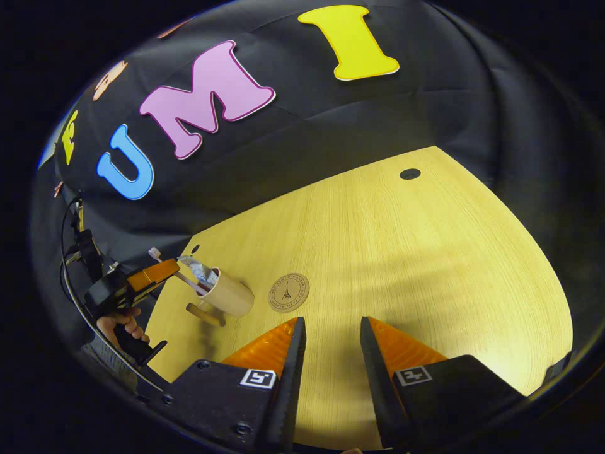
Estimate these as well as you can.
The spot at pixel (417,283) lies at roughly 0.251 metres from the camera.
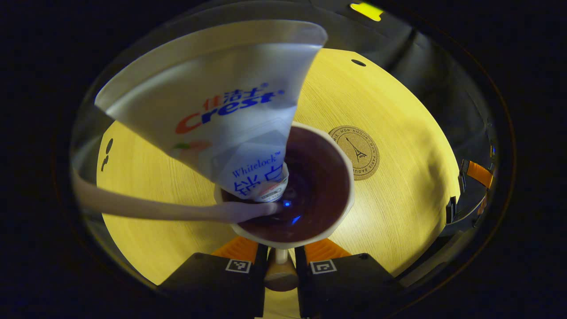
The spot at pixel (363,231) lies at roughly 0.149 metres from the camera.
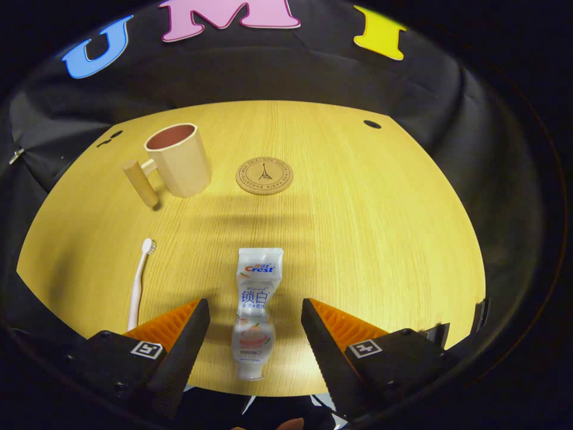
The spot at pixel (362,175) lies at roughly 0.331 metres from the camera.
